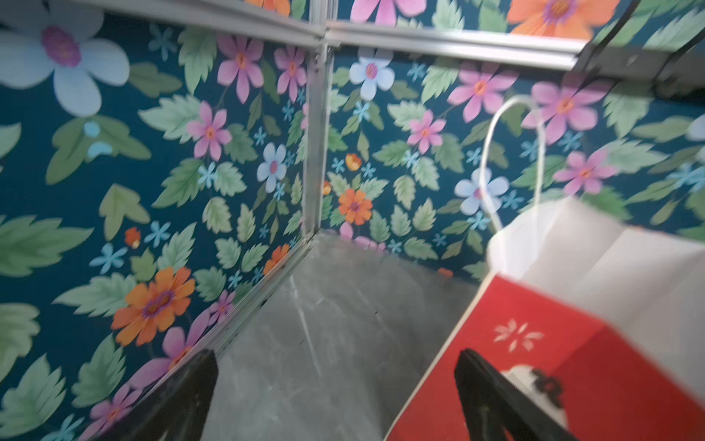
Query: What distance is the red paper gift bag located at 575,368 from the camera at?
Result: 0.137 metres
